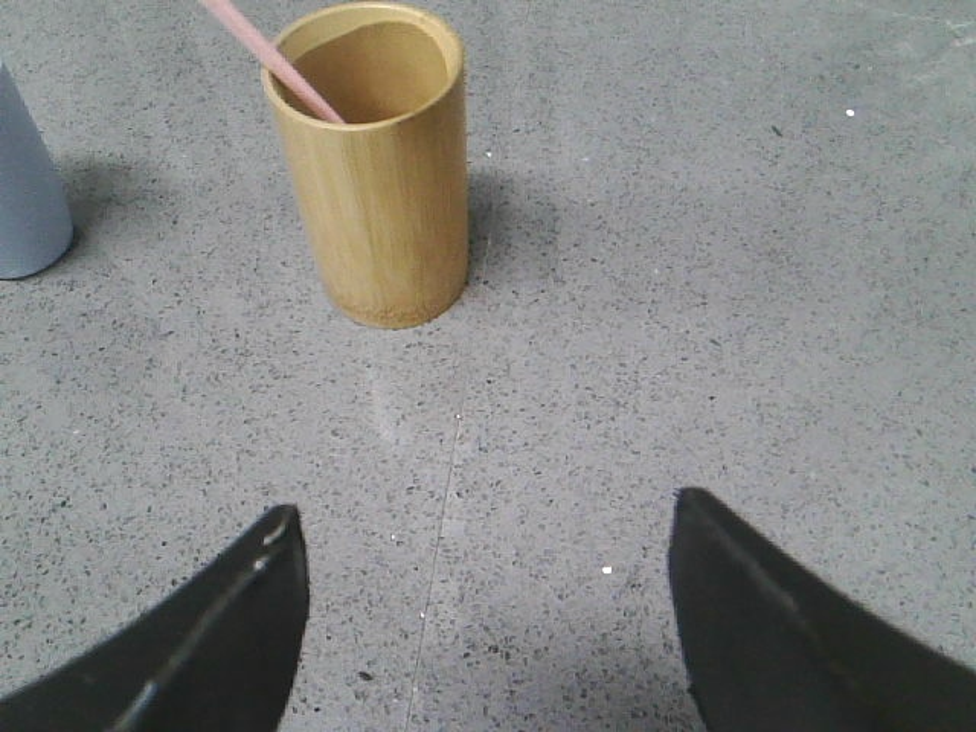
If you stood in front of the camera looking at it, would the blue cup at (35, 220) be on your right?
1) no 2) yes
2
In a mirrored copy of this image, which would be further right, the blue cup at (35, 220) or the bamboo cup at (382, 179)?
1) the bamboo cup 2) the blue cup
2
